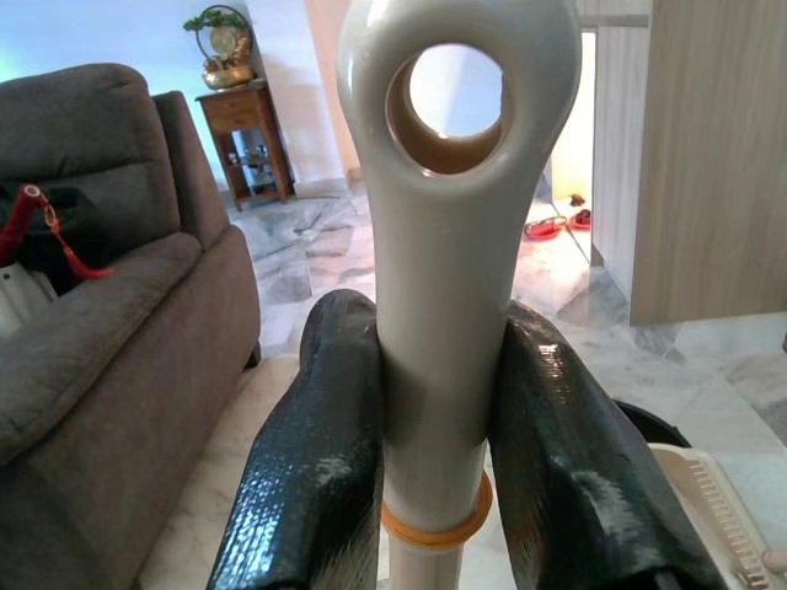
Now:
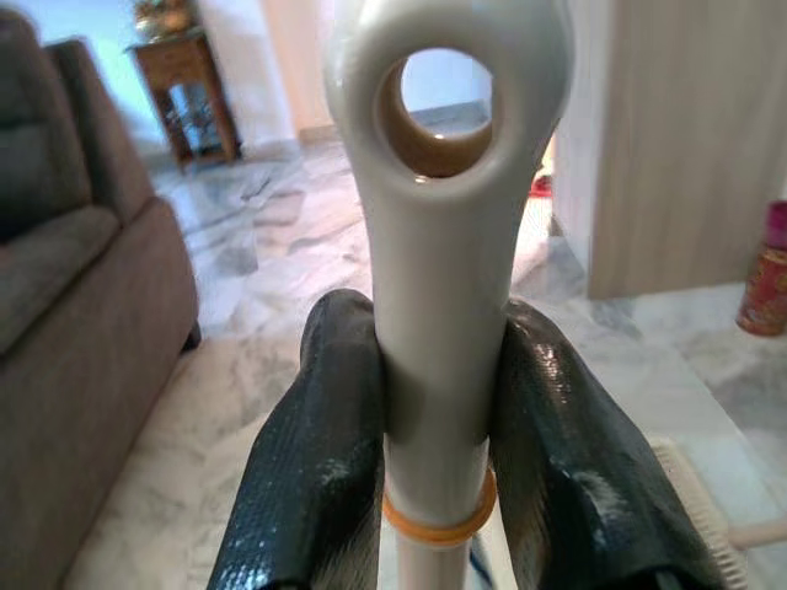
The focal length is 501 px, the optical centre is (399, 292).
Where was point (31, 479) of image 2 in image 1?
[126, 469]
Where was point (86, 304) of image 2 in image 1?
[175, 316]
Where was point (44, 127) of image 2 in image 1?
[148, 164]
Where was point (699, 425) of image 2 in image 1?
[745, 445]
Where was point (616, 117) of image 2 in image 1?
[655, 152]
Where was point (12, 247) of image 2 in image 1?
[118, 265]
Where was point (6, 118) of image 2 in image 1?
[120, 157]
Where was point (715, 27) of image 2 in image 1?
[747, 70]
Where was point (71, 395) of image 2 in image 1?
[160, 396]
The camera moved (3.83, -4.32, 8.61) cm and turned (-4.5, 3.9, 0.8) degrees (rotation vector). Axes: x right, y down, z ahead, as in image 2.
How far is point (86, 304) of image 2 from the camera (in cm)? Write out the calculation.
Match in image 1: (175, 316)
Lens distortion: small
With the camera's turn undone = (175, 316) rotated by (4.5, -3.9, -0.8) degrees = (133, 280)
Disparity in x = 133 − 86 = 47 px
Pixels from centre = 133 − 399 = -266 px
Depth = (focal length × move right − pixels from centre × move ahead) ÷ disparity = (501 × 3.83 − (-266) × 8.61) ÷ 47 = (1918.83 − (-2290.26)) ÷ 47 = 4209.09 ÷ 47 = 89.6 cm
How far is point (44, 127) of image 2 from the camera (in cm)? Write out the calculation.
Match in image 1: (148, 164)
Lens distortion: small
With the camera's turn undone = (148, 164) rotated by (4.5, -3.9, -0.8) degrees = (95, 119)
Disparity in x = 95 − 44 = 51 px
Pixels from centre = 95 − 399 = -304 px
Depth = (focal length × move right − pixels from centre × move ahead) ÷ disparity = (501 × 3.83 − (-304) × 8.61) ÷ 51 = (1918.83 − (-2617.44)) ÷ 51 = 4536.27 ÷ 51 = 88.9 cm
